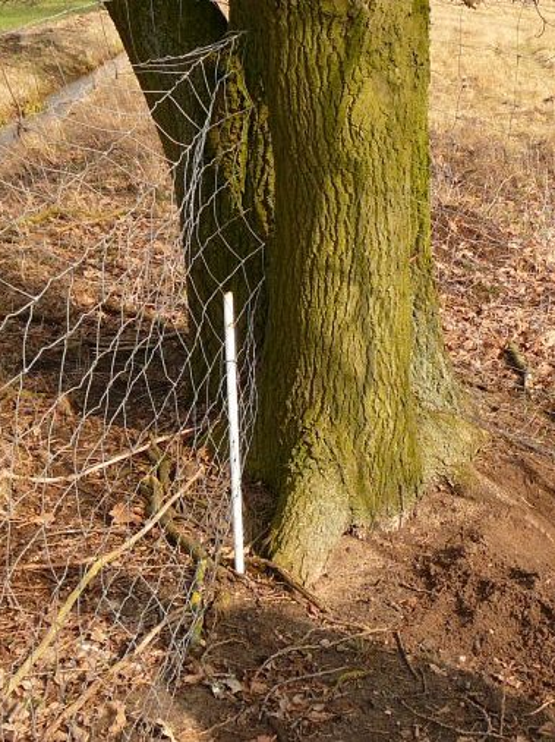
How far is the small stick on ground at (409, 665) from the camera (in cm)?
352.9
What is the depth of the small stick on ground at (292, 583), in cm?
386.8
